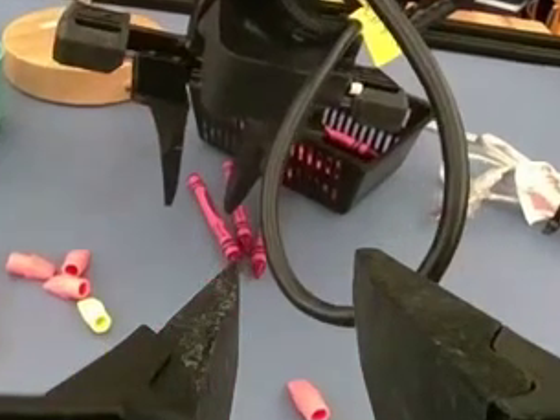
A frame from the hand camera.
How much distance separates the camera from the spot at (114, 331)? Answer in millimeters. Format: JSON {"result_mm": 297}
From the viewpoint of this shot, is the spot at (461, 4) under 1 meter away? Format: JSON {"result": true}
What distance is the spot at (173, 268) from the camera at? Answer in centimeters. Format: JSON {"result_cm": 33.9}
